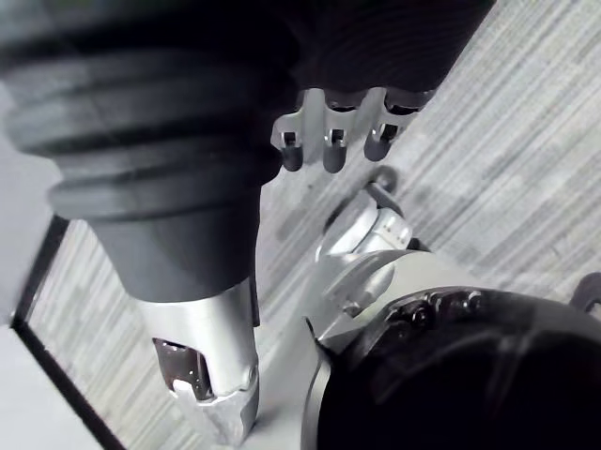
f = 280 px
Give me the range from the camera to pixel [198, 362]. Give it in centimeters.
about 6.1 centimetres
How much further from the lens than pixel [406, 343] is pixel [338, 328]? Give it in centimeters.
about 2.6 centimetres
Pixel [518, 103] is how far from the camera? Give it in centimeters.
about 45.2 centimetres
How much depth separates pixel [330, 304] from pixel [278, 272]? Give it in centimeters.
about 49.7 centimetres
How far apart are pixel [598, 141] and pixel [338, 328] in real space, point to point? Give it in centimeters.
about 55.9 centimetres
